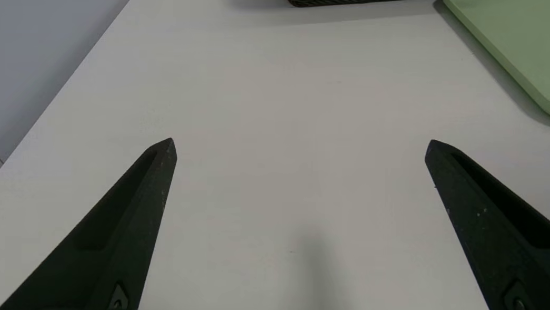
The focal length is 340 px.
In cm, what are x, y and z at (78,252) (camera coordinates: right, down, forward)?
(-4.2, 2.1, 7.2)

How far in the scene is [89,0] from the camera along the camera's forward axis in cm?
44.5

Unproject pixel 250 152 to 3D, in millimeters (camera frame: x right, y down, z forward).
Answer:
(-18, -2, 261)

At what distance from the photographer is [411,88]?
0.30 metres

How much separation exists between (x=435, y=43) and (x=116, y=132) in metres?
0.33

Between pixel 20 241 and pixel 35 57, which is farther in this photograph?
pixel 35 57

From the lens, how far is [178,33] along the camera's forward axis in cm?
42.7

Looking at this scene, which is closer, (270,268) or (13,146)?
(270,268)

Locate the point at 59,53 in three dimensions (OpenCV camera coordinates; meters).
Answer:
(-0.243, -0.115, 0.380)

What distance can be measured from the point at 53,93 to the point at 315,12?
32.0 centimetres

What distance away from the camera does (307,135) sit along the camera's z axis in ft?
0.88

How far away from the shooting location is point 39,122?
0.32 m

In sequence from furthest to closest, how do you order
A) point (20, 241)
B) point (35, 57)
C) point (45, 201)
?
point (35, 57)
point (45, 201)
point (20, 241)

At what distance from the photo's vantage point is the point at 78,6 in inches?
16.48

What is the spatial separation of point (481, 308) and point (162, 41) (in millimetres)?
405

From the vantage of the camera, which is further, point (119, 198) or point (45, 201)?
point (45, 201)

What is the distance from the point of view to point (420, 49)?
1.137 feet

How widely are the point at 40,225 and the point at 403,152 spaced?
25.9 centimetres

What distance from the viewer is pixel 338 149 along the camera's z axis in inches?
10.02

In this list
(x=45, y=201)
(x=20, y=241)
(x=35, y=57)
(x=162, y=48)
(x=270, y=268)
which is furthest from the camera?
(x=162, y=48)

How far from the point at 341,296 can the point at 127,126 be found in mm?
228

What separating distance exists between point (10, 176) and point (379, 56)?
346 mm

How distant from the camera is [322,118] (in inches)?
11.09
